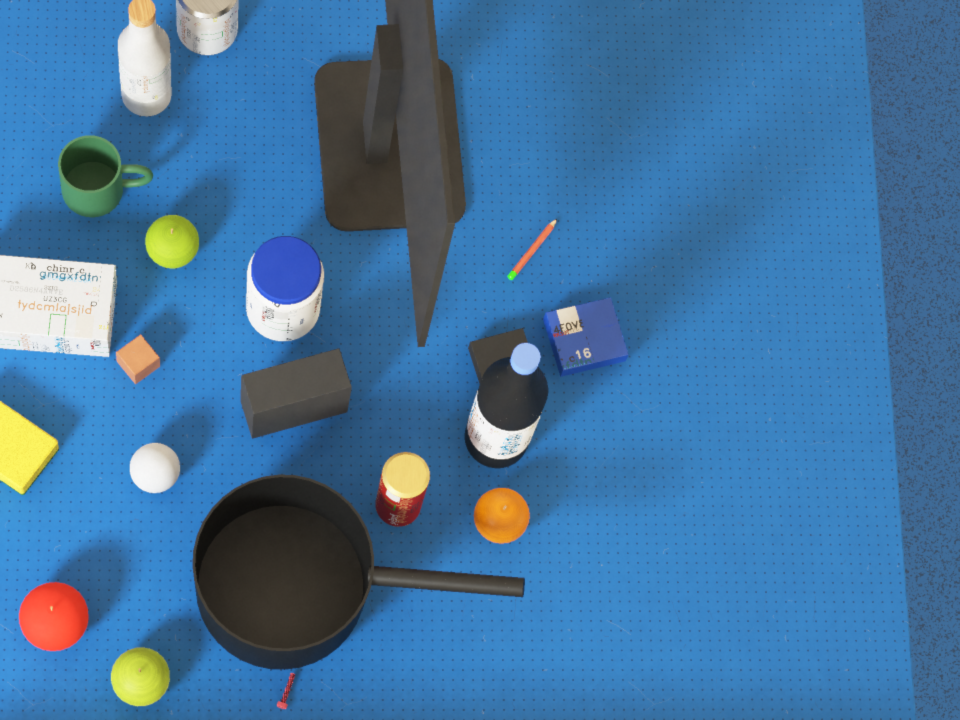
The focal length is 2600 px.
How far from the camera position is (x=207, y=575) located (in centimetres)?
296.3

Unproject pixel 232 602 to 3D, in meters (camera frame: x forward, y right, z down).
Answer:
(2.956, -0.281, 0.276)

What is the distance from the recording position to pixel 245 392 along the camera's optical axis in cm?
295.1

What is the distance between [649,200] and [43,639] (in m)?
0.903

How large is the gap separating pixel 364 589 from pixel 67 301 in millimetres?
476

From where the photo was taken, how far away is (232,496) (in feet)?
9.496

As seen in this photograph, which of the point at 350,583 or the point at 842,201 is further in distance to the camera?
the point at 842,201

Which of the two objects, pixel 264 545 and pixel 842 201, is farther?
pixel 842 201

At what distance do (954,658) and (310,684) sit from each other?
1167mm

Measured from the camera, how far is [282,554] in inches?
117.29

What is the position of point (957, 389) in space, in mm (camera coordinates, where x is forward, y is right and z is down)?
(3846, 706, 44)

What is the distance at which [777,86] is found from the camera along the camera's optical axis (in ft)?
10.608

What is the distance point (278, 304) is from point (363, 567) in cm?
31.4

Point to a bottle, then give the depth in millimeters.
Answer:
(507, 408), 2850 millimeters

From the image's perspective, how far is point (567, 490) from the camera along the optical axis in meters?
3.041

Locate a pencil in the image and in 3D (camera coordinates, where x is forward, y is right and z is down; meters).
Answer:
(531, 250), at (3.124, 0.062, -0.132)

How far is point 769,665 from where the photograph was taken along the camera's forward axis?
9.840ft

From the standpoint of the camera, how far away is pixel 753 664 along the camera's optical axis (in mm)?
2998
